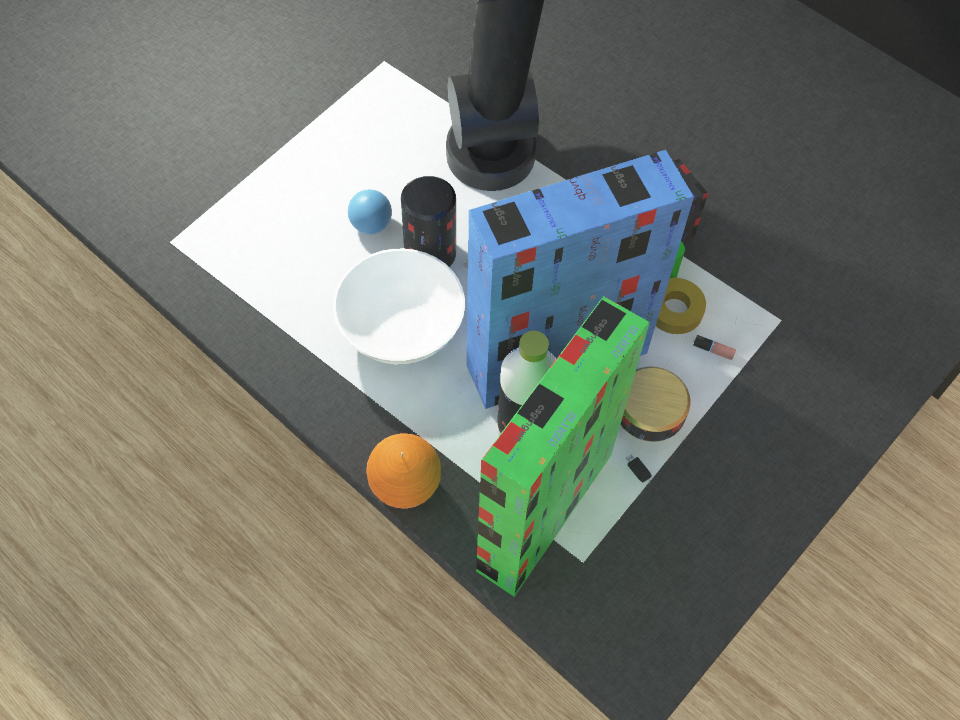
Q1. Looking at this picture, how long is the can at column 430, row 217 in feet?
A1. Looks like 0.3 ft.

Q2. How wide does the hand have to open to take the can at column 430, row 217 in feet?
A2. Looks like 0.2 ft.

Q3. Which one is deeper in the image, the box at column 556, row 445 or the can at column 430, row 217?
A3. I'd go with the can.

